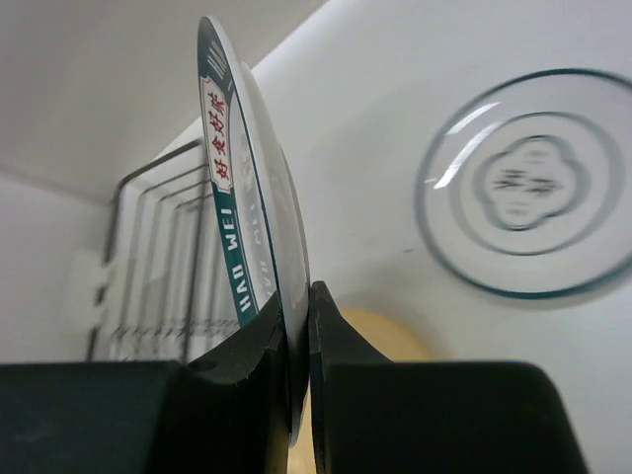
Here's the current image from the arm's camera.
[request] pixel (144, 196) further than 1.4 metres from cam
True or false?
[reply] false
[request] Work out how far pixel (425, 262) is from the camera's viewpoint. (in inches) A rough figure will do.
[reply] About 14 inches.
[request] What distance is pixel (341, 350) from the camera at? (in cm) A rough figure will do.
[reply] Depth: 8 centimetres.
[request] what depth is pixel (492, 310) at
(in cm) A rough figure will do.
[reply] That's 31 centimetres.
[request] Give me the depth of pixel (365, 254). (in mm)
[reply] Around 403 millimetres.
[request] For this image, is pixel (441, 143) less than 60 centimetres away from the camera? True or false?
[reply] true
